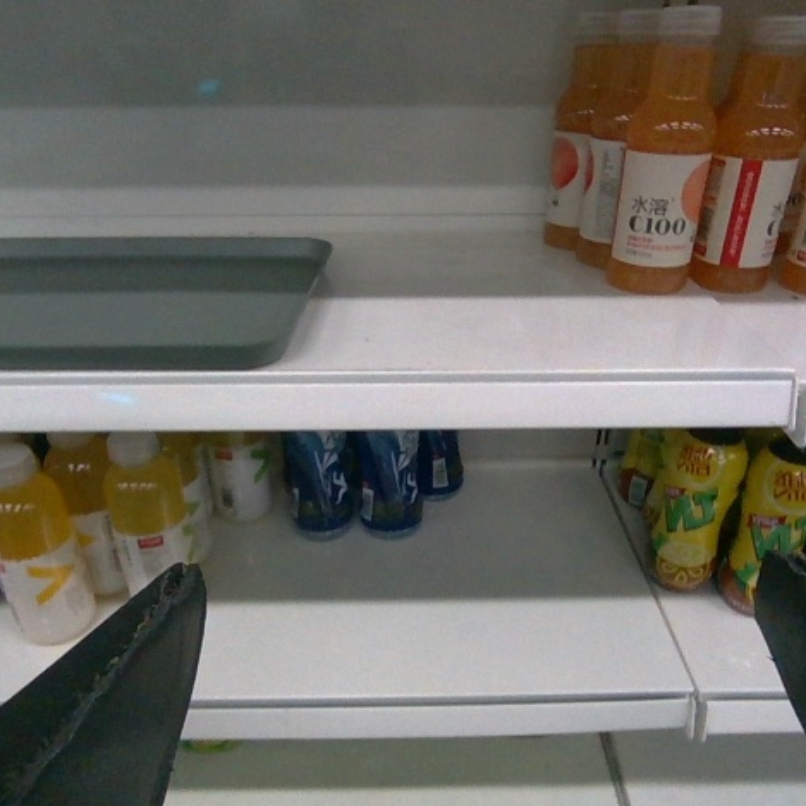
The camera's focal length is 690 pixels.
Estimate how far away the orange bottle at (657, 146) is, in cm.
49.6
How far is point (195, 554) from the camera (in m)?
0.639
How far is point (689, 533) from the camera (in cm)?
63.1
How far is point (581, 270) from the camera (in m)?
0.602
